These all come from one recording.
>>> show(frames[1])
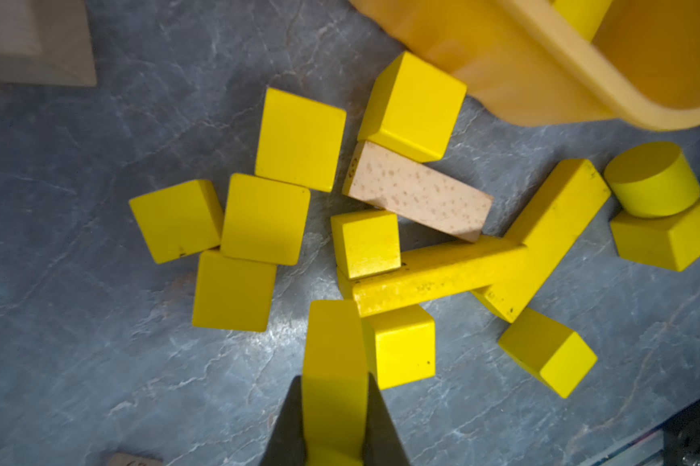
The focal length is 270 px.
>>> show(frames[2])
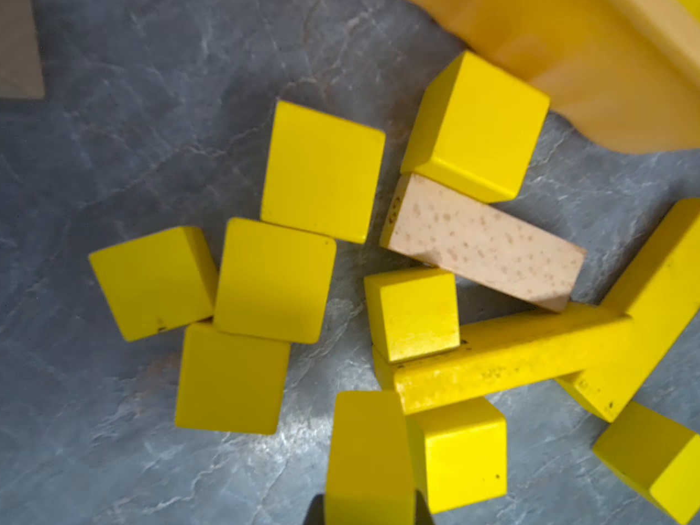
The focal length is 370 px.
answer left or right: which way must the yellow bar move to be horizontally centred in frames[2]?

Left.

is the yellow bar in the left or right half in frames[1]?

Right.

